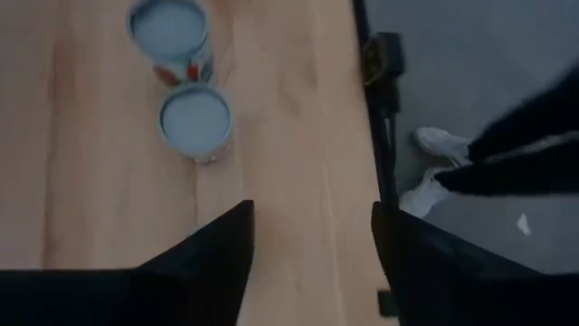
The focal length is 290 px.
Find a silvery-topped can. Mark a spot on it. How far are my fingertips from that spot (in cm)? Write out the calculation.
Where the fingertips would meet: at (318, 217), depth ≈ 11.0 cm
Silvery-topped can: at (167, 22), depth ≈ 24.5 cm
Ahead = object depth - fingertip depth = 24.5 - 11.0 = 13.5 cm
Right of the fingertips ≈ -11.4 cm
Down from the fingertips ≈ -14.0 cm
Distance = √(ahead² + right² + down²) = √(13.5² + (-11.4)² + (-14.0)²) = 22.5 cm
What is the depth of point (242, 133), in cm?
31.6
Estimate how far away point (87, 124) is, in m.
0.29
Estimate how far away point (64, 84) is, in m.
0.30
